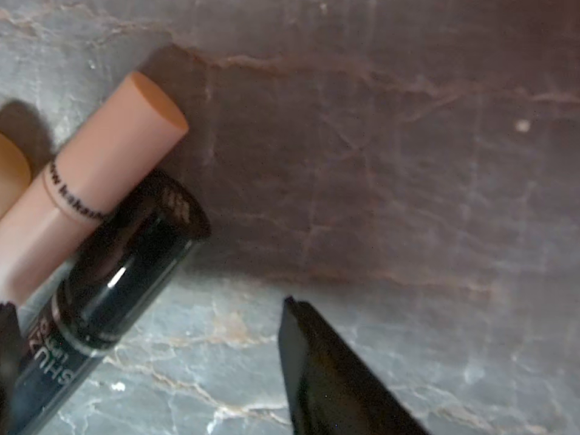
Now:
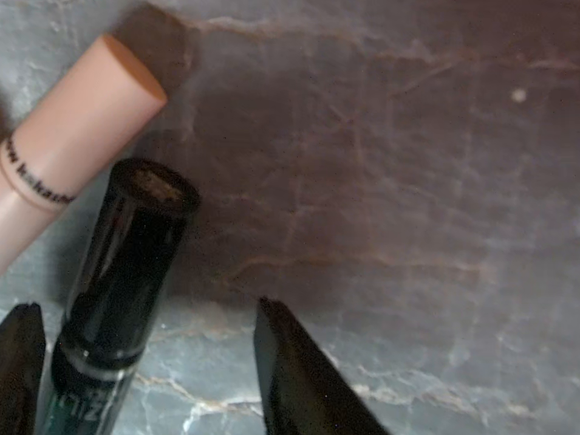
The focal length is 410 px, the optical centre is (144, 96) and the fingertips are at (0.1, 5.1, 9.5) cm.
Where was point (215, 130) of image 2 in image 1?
[233, 156]
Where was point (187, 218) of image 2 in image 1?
[205, 234]
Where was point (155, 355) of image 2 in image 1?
[180, 360]
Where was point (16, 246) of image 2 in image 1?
[57, 256]
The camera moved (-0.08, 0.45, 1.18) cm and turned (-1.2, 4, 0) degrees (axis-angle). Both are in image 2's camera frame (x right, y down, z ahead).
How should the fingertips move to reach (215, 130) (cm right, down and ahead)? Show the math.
In image 1: (233, 156)
Lens distortion: small, but non-square pixels can throw off triangulation
Estimated depth: about 9.5 cm
Right of the camera = (x - centre x) * depth / focal length = (215 - 144) * 9.5 / 410 = 1.6 cm
Down from the camera = (y - centre y) * depth / focal length = (130 - 96) * 9.5 / 410 = 0.8 cm
From the fingertips = (right, down, depth) - fingertips = (1.6, 0.8, 9.5) - (0.1, 5.1, 9.5) = (1.5, -4.3, 0.0) cm
Between the fingers? no
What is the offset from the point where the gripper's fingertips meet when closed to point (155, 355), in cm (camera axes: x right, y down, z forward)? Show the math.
In image 1: (180, 360)
Lens distortion: small
With the camera's turn undone = (180, 360) rotated by (1.2, -4, 0) degrees = (151, 347)
Parallax in y = 347 - 355 = -8 px, too small to triangulate
Estimated depth: about 11.1 cm
Right of the camera: about 0.3 cm
Down from the camera: about 6.6 cm
From the fingertips = (right, down, depth) - fingertips = (0.3, 6.6, 11.1) - (0.1, 5.1, 9.5) = (0.2, 1.5, 1.6) cm
Between the fingers? no
